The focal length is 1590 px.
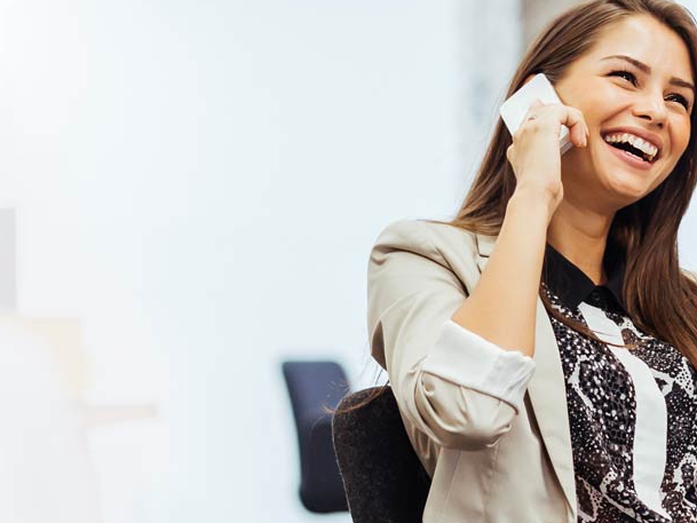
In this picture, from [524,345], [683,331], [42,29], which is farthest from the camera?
[42,29]

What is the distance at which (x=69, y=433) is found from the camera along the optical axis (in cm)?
331

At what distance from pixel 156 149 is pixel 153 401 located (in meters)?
0.57

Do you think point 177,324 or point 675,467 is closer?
point 675,467

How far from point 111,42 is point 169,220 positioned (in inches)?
17.2

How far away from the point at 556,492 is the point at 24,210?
1.87m

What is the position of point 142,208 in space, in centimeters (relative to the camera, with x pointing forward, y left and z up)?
(352, 46, 12)

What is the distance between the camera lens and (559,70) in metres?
1.88

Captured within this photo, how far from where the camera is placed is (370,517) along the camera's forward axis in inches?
66.0

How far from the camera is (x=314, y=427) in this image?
10.3ft

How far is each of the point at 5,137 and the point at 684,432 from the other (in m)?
1.86

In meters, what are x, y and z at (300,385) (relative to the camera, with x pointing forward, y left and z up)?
(4.15, 0.13, -0.32)

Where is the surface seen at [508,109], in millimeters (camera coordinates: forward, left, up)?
(1803, -176, 170)

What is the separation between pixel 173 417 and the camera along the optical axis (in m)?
3.66

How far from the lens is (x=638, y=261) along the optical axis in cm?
195

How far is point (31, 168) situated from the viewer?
3.28 metres

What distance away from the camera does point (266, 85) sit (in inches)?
157

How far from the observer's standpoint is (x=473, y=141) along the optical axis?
4.91m

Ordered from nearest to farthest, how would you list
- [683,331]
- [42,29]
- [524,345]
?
[524,345], [683,331], [42,29]

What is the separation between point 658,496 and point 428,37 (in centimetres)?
309

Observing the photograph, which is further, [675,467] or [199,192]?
[199,192]

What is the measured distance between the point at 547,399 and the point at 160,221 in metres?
2.02
